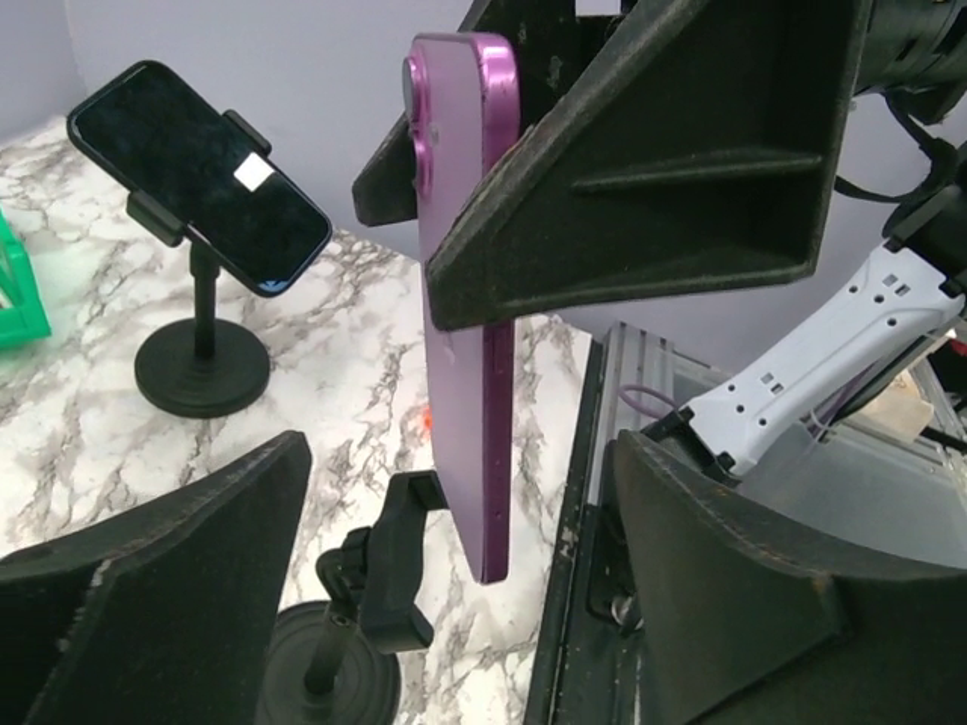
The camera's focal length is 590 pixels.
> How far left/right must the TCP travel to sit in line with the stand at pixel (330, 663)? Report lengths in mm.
left: 88mm
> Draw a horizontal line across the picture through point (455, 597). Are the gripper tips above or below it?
above
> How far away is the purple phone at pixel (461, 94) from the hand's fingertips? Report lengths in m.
approx. 0.080m
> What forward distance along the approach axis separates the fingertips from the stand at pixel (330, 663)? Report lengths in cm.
approx. 0.9cm
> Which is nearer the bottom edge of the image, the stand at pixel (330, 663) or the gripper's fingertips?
the stand at pixel (330, 663)
